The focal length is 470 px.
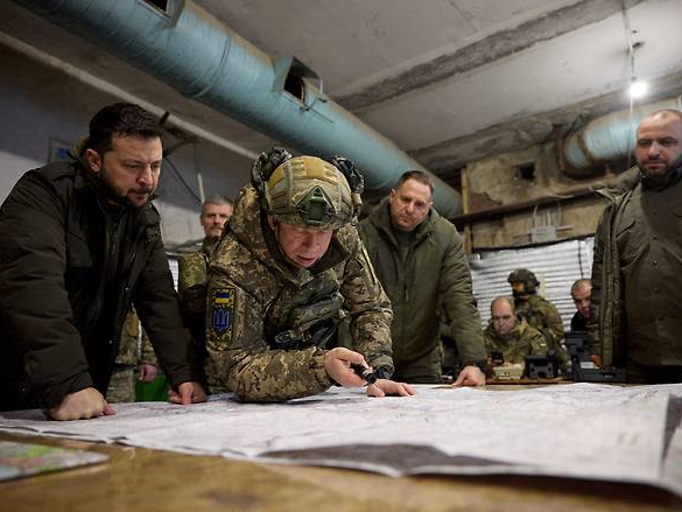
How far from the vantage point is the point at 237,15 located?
3225 mm

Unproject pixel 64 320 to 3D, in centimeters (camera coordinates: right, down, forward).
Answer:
(-66, 15, 111)

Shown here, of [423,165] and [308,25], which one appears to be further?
[423,165]

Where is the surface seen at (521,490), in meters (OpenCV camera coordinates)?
(0.17, 0.22, 0.43)

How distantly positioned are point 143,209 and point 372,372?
929 millimetres

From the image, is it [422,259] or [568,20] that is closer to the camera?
[422,259]

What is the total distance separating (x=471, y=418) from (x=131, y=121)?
1.29 m

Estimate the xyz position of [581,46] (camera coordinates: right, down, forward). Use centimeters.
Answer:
(189, -165, 370)

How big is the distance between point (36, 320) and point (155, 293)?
0.50 metres

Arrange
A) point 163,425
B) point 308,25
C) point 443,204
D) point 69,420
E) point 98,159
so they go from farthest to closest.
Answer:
point 443,204 > point 308,25 > point 98,159 > point 69,420 > point 163,425

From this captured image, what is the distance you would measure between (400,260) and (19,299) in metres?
1.91

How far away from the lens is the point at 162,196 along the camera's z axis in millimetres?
4465

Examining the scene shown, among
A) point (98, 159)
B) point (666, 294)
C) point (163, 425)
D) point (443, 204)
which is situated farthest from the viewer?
point (443, 204)

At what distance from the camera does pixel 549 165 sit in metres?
5.47

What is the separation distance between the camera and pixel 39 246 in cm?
118

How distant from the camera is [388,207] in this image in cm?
273

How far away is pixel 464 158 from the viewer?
19.2ft

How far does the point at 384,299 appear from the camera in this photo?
1.90 meters

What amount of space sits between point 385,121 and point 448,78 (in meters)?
0.91

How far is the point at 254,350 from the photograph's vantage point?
1.41m

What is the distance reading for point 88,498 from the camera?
0.45 m

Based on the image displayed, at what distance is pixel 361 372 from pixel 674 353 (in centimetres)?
178

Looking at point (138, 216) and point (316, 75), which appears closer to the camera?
point (138, 216)
